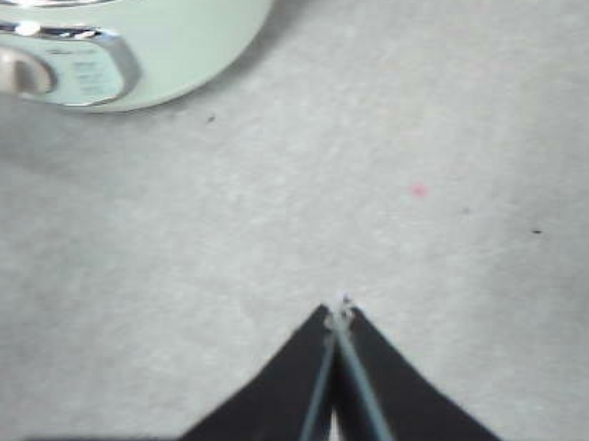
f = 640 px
Which is closer to where the photo was taken from, the spot at column 519, row 304 or the spot at column 42, row 12? -> The spot at column 42, row 12
Straight-line distance, the spot at column 306, row 360 to the spot at column 325, row 227? Give it in meters. -> 0.352 m
Estimate how far from the lens the spot at column 306, row 360 is. Give it in meters. -> 0.102 m
how far between the spot at column 525, row 246 and the spot at column 239, row 214
Give it in meters. -> 0.205 m
Is the spot at column 239, row 214 more than 0.33 m from where the picture was taken? (yes/no) -> Yes
I'm wondering how far the spot at column 42, row 12 is from the spot at column 382, row 308. Give it in meters. -> 0.272 m
Camera-to-spot at column 325, row 227 range? Give it in meters. -> 0.453 m
The spot at column 382, row 308 — depth? Give it in meters. -> 0.436 m
